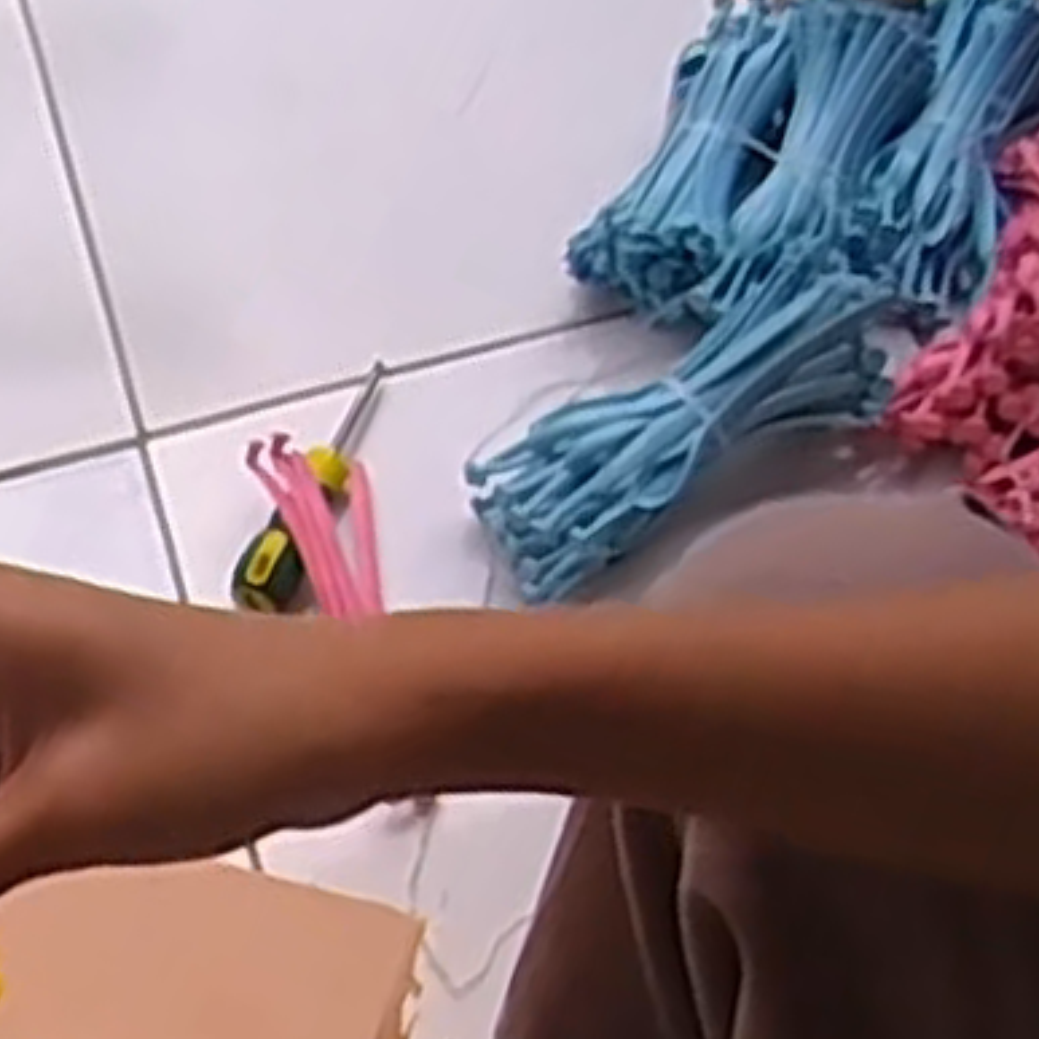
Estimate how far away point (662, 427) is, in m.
0.826
